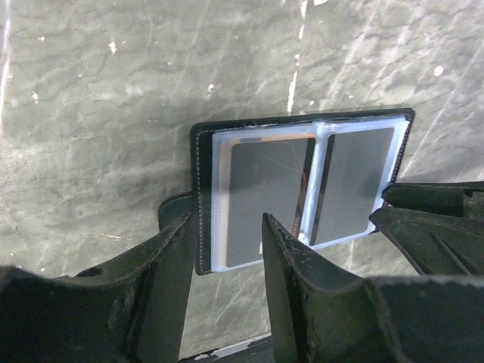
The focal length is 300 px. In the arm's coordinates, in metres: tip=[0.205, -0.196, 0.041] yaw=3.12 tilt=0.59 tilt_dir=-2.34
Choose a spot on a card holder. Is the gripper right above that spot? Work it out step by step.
Card holder: pixel (255, 166)
Where the gripper would land: (225, 197)
Gap right in the picture ≈ 0.019 m
Gap up in the picture ≈ 0.016 m
Picture right, in the arm's axes = (cos(yaw), sin(yaw)) = (cos(3.12), sin(3.12)) = (-1.000, 0.022)
Picture up, in the arm's axes = (-sin(yaw), cos(yaw)) = (-0.022, -1.000)
Move = gap right × picture right + gap up × picture up = 0.019 × (-1.000, 0.022) + 0.016 × (-0.022, -1.000) = (-0.019, -0.016) m
New position = tip + move = (0.205, -0.196) + (-0.019, -0.016) = (0.186, -0.212) m
Distance to move = √((-0.019)² + (-0.016)²) = 0.025 m
Lined up (within 0.02 m)? 0.025 ≥ 0.02, so no
